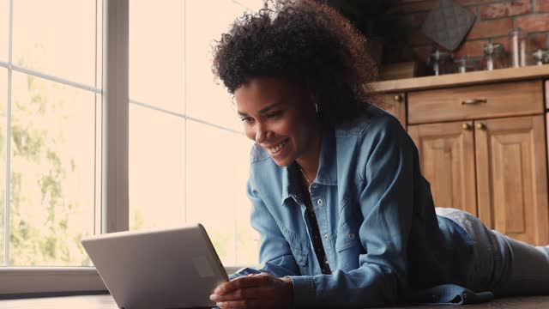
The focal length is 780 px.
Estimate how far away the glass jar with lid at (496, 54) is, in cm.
443.4
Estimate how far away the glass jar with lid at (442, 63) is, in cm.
459.0
